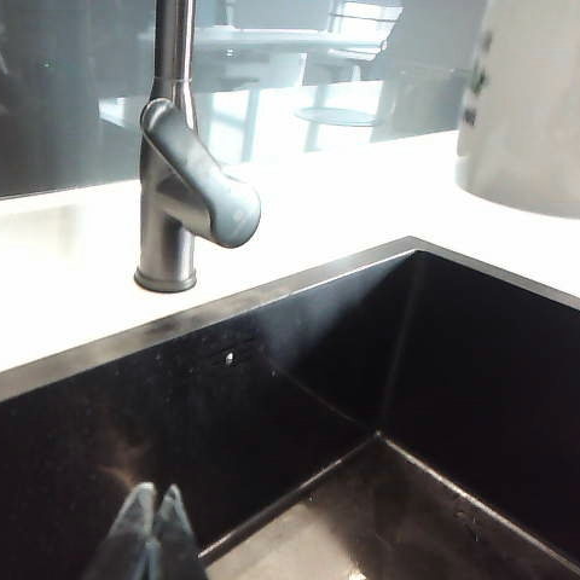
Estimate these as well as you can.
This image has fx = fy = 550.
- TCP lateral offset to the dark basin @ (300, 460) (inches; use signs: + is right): 3.3
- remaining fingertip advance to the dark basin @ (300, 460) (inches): 11.4
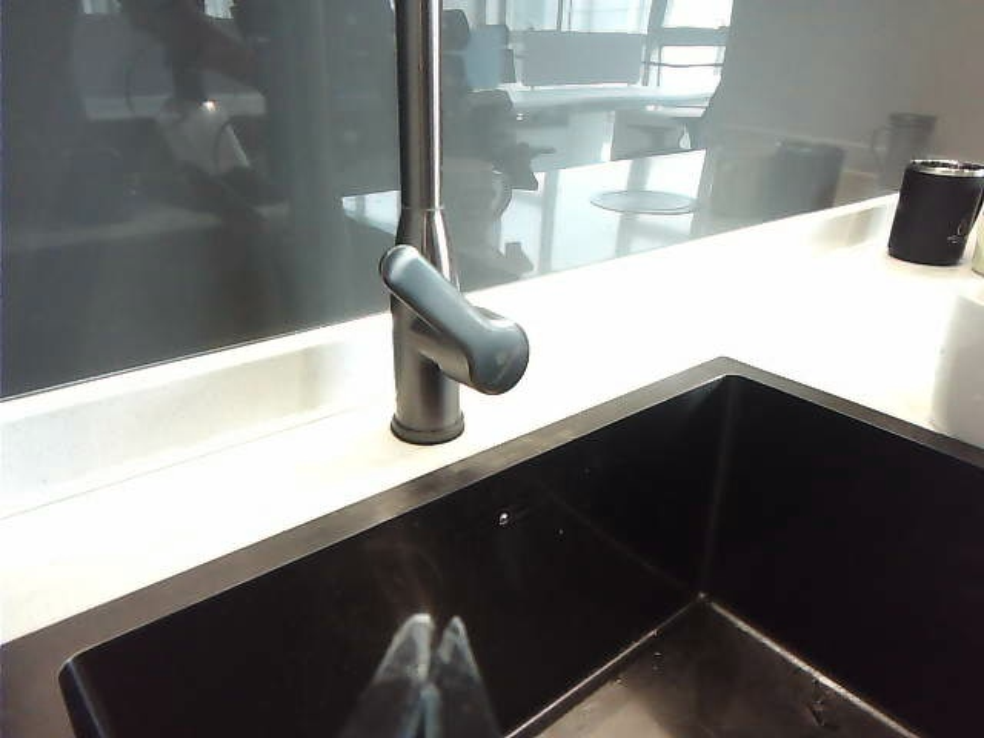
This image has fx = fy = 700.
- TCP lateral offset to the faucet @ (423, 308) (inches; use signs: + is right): -1.2
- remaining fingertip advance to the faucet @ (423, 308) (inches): 9.2
